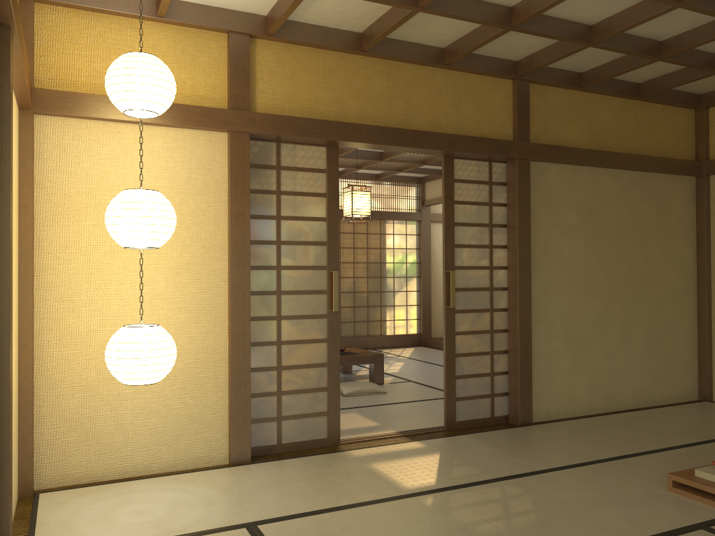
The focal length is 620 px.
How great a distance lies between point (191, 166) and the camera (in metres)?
4.07

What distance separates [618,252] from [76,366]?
15.2 ft

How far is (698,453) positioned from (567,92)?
3122 millimetres

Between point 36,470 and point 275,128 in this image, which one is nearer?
point 36,470

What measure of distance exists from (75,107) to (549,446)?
3900mm

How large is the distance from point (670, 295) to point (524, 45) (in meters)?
2.92

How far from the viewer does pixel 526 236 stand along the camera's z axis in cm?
520

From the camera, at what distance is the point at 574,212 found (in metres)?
5.50

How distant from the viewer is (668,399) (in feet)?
19.6

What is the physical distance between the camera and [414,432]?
4942 mm

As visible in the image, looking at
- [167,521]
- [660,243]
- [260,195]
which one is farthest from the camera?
[660,243]

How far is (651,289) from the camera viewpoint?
5898mm

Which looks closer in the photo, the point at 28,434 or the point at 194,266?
the point at 28,434

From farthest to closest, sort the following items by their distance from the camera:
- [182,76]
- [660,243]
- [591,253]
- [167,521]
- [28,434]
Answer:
[660,243] > [591,253] > [182,76] > [28,434] > [167,521]

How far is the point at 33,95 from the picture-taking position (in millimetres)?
3624

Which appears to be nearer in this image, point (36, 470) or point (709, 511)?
point (709, 511)

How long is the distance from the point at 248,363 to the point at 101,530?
1400 millimetres

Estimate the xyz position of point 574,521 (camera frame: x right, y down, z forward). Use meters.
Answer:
(1.09, 1.28, 3.12)

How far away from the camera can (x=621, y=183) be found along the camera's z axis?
5754 millimetres

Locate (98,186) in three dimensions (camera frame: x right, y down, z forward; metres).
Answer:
(-1.60, -0.50, 3.83)

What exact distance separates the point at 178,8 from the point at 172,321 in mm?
2015

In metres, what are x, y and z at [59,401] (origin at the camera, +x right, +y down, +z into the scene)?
(-1.79, 0.80, 3.72)

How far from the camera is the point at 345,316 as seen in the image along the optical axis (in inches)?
409
